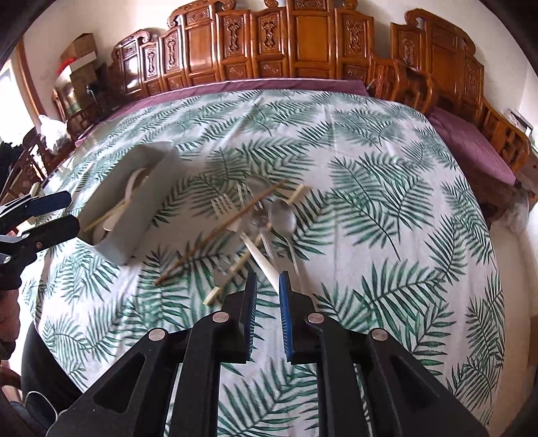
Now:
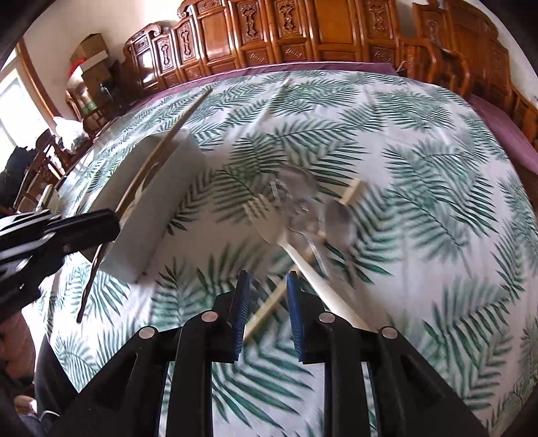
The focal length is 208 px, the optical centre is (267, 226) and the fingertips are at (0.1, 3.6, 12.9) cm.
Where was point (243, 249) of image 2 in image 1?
[212, 236]
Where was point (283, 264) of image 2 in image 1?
[241, 246]
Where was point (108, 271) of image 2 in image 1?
[100, 257]
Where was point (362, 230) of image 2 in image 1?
[302, 222]
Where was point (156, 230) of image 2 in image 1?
[143, 223]
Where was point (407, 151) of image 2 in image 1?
[351, 162]
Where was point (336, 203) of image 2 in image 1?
[282, 202]
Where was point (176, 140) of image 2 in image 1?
[162, 151]
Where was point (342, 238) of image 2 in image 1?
[286, 227]
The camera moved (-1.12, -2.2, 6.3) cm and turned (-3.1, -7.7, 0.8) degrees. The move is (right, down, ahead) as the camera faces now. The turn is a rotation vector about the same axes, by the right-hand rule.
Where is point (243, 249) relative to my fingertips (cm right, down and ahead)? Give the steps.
In image 1: (212, 236)
Lens distortion: small
Without the rotation = (212, 236) rotated by (3.1, 7.7, -0.8) degrees = (241, 225)
Parallax in y = 225 − 249 = -24 px
Pixels from centre = 225 − 226 = -1 px
Depth = (focal length × move down − pixels from centre × move ahead) / parallax = (208 × (-2.2) − (-1) × 6.3) / (-24) = (-457.6 − (-6.3)) / (-24) = -451.3 / (-24) = 18.8 cm
Right of the camera = (x − centre x) × depth / focal length = (243 − 267) × 18.8 / 208 = -2.2 cm
Down from the camera = (y − centre y) × depth / focal length = (249 − 226) × 18.8 / 208 = 2.1 cm
Offset = (right, down, depth) − fingertips = (-2.2, 2.1, 18.8) − (0.1, 3.6, 12.9) = (-2.3, -1.5, 5.9) cm
Would closing now pinch that exact spot? no
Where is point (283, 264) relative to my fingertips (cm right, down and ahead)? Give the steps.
In image 1: (241, 246)
Lens distortion: small
Without the rotation = (241, 246) rotated by (3.1, 7.7, -0.8) degrees = (269, 235)
Parallax in y = 235 − 264 = -29 px
Pixels from centre = 235 − 226 = 9 px
Depth = (focal length × move down − pixels from centre × move ahead) / parallax = (208 × (-2.2) − 9 × 6.3) / (-29) = (-457.6 − 56.7) / (-29) = -514.3 / (-29) = 17.7 cm
Right of the camera = (x − centre x) × depth / focal length = (283 − 267) × 17.7 / 208 = 1.4 cm
Down from the camera = (y − centre y) × depth / focal length = (264 − 226) × 17.7 / 208 = 3.2 cm
Offset = (right, down, depth) − fingertips = (1.4, 3.2, 17.7) − (0.1, 3.6, 12.9) = (1.3, -0.4, 4.8) cm
Would closing now pinch that exact spot? no
